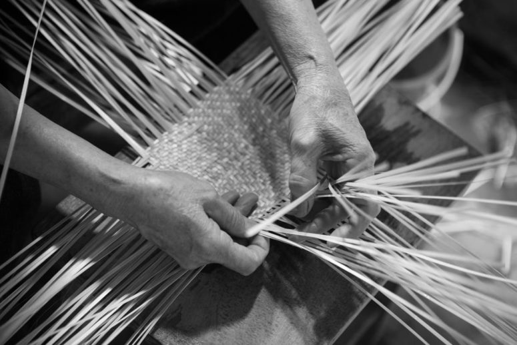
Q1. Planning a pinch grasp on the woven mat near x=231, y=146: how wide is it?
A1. 115 millimeters

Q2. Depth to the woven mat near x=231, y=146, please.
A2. 663 millimeters, roughly.

